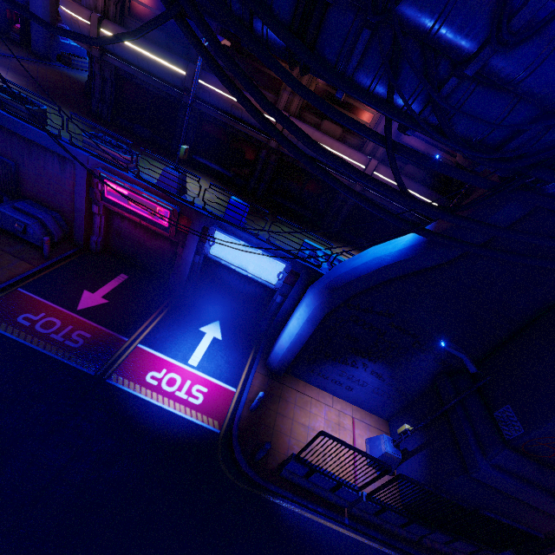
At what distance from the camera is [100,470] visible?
25.4 ft

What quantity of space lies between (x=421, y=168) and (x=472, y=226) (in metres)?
11.6

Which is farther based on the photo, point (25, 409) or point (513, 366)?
point (513, 366)

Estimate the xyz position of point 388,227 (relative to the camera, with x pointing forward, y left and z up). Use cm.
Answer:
(1673, -667, 301)

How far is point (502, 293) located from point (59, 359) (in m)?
15.0

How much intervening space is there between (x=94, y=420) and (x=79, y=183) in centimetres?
958

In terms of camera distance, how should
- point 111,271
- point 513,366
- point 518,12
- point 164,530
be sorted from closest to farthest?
point 518,12
point 164,530
point 513,366
point 111,271

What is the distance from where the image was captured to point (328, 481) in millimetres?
8969

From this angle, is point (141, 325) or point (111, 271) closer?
point (141, 325)

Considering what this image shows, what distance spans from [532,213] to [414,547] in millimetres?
11297

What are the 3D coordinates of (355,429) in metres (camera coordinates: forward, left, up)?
(12.05, -3.41, -6.61)

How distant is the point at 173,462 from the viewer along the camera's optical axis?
8586mm

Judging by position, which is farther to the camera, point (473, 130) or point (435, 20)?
point (473, 130)

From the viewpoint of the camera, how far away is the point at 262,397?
1016cm

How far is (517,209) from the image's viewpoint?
7555mm

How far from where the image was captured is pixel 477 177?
16.8ft

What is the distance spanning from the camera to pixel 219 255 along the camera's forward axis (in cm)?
1227

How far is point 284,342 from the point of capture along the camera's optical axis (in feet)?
38.7

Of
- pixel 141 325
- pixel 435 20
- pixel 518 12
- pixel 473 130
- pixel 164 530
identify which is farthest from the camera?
pixel 141 325

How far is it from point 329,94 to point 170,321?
13.7 metres

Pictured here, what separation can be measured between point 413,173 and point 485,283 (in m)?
8.08

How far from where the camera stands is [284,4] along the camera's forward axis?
14.8ft

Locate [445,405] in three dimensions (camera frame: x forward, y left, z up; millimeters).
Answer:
(9445, -5711, -4354)
